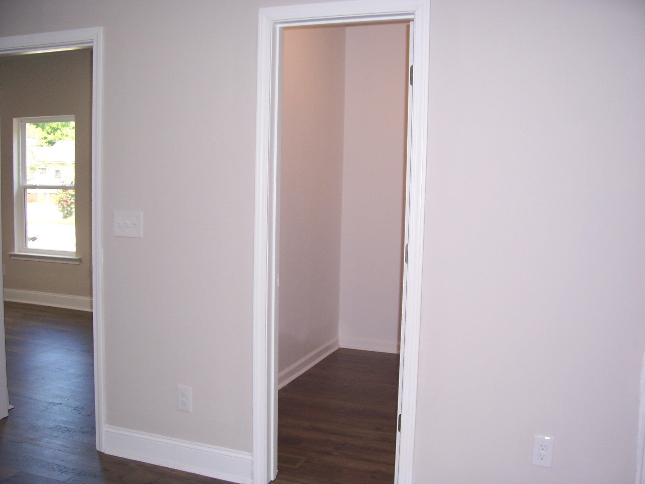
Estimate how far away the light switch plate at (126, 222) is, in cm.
304.3
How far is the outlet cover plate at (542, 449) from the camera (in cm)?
242.6
